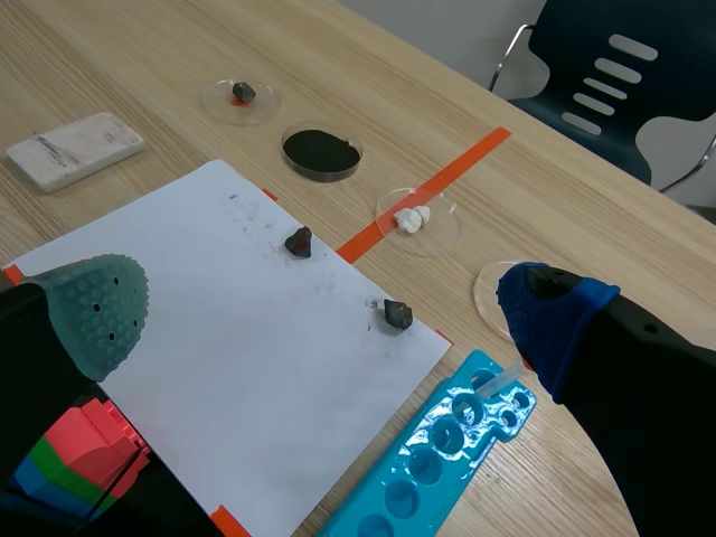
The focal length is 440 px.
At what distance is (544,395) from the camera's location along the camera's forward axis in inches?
14.13

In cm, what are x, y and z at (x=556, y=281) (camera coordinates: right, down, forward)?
(4.1, 0.3, 9.4)

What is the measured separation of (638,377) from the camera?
0.240ft

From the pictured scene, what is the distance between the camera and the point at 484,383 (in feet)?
0.919

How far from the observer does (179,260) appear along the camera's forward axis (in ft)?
1.226

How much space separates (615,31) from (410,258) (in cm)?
90.4

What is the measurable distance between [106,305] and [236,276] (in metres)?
0.282

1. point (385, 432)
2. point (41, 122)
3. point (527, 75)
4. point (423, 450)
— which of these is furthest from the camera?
point (527, 75)

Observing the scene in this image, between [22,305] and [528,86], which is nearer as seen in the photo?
[22,305]

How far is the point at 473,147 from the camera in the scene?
0.541 m

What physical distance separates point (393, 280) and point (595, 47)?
3.077ft

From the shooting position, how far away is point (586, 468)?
0.329 metres

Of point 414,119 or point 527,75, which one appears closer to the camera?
point 414,119

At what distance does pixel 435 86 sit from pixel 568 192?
23.5 centimetres

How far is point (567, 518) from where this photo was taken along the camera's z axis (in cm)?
30.6

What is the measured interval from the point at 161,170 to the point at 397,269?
25.2 centimetres

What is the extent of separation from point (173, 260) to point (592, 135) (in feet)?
3.684

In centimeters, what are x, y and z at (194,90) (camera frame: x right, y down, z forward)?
(-20.2, -20.8, 51.2)

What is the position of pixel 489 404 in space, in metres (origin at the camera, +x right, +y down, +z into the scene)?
(0.076, 0.085, 0.268)

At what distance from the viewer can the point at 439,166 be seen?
0.507m

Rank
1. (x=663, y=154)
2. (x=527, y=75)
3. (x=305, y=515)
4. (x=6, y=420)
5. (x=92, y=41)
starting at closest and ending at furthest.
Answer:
(x=6, y=420) → (x=305, y=515) → (x=92, y=41) → (x=527, y=75) → (x=663, y=154)

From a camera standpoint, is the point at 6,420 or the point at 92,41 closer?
the point at 6,420

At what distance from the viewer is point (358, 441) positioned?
0.311m
